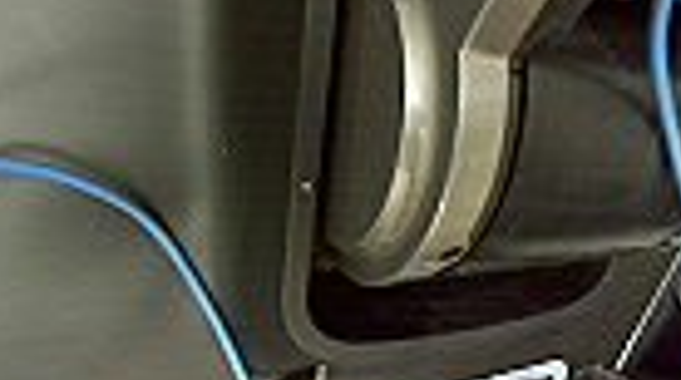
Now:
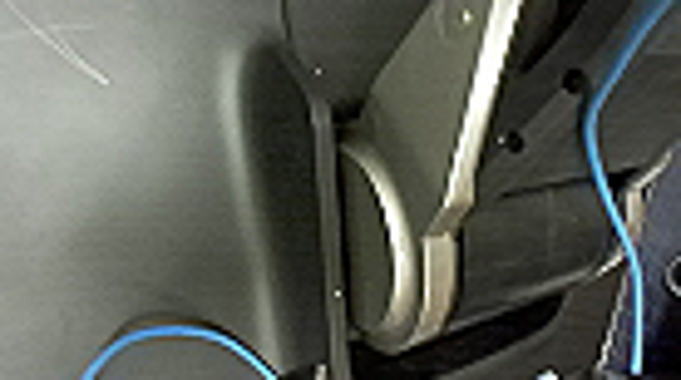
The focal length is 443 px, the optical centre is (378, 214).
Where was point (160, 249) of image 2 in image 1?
[50, 66]
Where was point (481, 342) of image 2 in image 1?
[487, 306]
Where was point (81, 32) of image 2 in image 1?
out of view
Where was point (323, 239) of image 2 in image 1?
[297, 98]
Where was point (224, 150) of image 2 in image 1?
out of view
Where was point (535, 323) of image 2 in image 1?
[559, 295]
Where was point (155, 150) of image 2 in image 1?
out of view
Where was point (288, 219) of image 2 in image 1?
[253, 66]
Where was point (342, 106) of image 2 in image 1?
out of view
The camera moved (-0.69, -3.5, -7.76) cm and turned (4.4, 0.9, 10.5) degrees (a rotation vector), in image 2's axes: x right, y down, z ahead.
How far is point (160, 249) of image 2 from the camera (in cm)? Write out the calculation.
Same point in image 1: (50, 66)
Lens distortion: small
Corrected for the turn = (50, 66) rotated by (-4.4, -0.9, -10.5) degrees = (27, 163)
Shift in x = 27 - 160 = -133 px
Pixels from centre = 27 - 378 = -351 px
Depth = (focal length * move right - pixels from centre * move ahead) / shift = (443 * (-0.69) - (-351) * (-7.76)) / (-133) = (-305.67 - 2723.76) / (-133) = -3029.43 / (-133) = 22.8 cm
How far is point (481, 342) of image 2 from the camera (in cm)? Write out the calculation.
Same point in image 1: (487, 306)
Lens distortion: small
Corrected for the turn = (487, 306) rotated by (-4.4, -0.9, -10.5) degrees = (500, 320)
Shift in y = 320 - 342 = -22 px
Pixels from centre = 320 - 214 = 106 px
Depth = (focal length * move down - pixels from centre * move ahead) / shift = (443 * (-3.5) - 106 * (-7.76)) / (-22) = (-1550.5 - (-822.56)) / (-22) = -727.94 / (-22) = 33.1 cm
